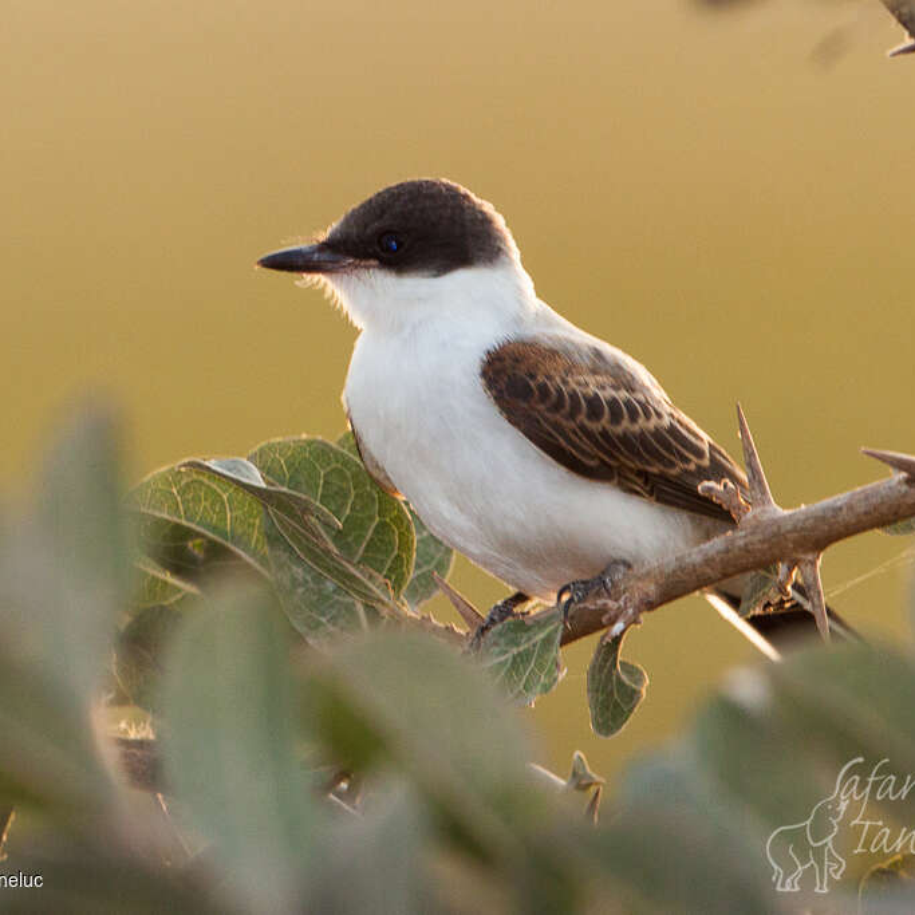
<question>how wide would u say the fuzzy leaf seen at column 338, row 555 is
Measure in mm. Leave out the unit.</question>
<answer>28</answer>
